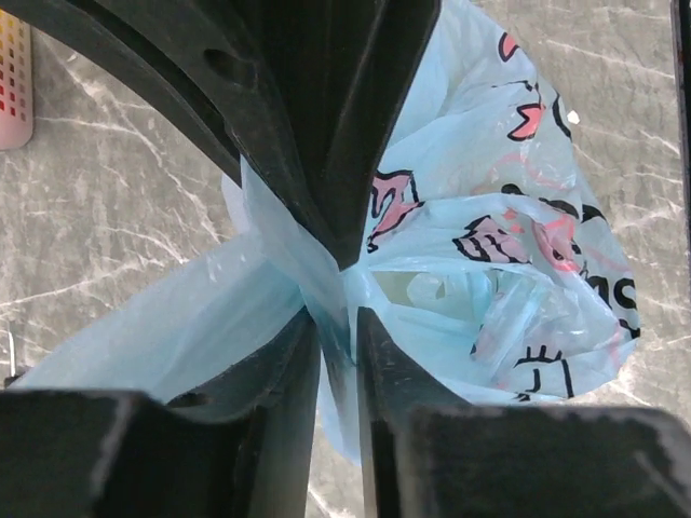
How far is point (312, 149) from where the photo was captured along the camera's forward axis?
10.4 centimetres

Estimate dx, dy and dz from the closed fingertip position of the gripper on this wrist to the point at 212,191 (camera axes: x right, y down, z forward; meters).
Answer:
(-0.100, -0.070, 0.209)

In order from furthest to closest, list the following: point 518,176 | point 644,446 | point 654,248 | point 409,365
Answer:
point 654,248, point 518,176, point 409,365, point 644,446

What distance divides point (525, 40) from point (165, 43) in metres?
0.326

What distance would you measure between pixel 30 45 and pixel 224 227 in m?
0.207

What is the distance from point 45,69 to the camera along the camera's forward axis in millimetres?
373

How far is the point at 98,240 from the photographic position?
1.211 feet

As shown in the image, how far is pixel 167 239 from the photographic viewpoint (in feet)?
1.191

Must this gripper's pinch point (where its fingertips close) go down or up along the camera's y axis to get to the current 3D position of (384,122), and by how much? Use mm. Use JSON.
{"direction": "up", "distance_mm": 53}

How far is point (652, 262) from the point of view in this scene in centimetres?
32.3

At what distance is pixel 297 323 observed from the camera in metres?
0.125

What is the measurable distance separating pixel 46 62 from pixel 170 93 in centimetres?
36.8

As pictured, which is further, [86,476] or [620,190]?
[620,190]

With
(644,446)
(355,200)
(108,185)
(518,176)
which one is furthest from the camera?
(108,185)

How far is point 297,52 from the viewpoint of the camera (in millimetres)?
88

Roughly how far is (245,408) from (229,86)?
2.09 inches

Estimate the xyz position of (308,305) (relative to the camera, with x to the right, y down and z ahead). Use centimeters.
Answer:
(-1.0, 1.3, 12.7)

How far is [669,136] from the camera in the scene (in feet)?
1.053

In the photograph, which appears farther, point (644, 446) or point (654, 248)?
point (654, 248)

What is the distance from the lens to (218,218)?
1.177 ft

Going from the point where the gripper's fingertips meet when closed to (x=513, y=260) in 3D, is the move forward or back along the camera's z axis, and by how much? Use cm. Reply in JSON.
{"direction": "forward", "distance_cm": 5.9}

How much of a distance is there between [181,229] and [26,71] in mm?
167

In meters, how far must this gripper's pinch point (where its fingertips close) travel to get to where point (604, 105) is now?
0.287

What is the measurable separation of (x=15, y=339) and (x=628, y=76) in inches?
20.02

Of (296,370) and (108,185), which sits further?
(108,185)

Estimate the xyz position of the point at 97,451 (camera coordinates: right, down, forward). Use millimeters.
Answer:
(-18, 14, 34)

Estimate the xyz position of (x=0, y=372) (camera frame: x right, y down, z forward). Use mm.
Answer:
(-278, 92, 379)
